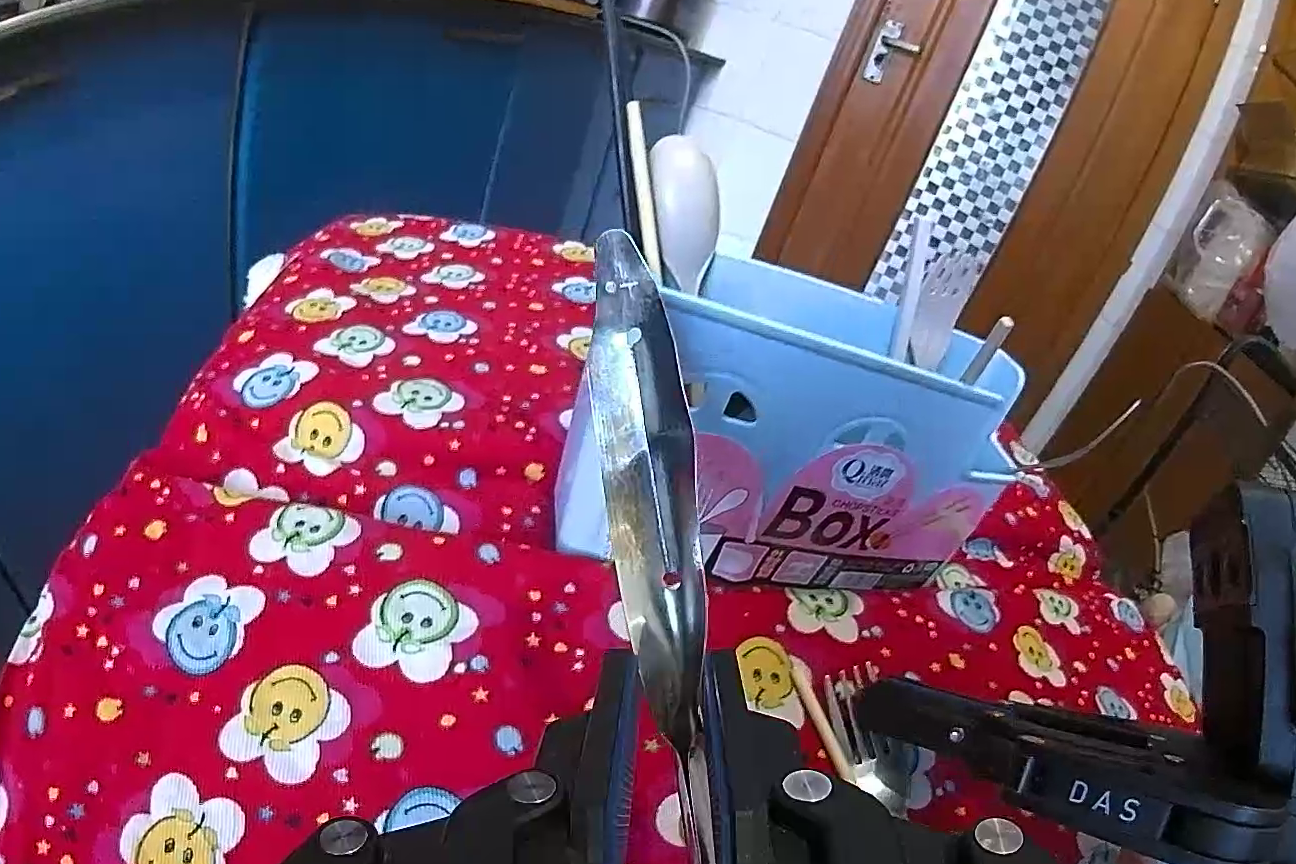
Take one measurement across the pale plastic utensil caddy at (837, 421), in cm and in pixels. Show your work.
Real span: about 12.6 cm
Endpoints: (828, 586), (846, 289)
Apparent span = sqrt((846 - 828)^2 + (586 - 289)^2) = 298 px
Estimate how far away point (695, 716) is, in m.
0.109
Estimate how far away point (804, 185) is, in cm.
137.7
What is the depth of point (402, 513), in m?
0.235
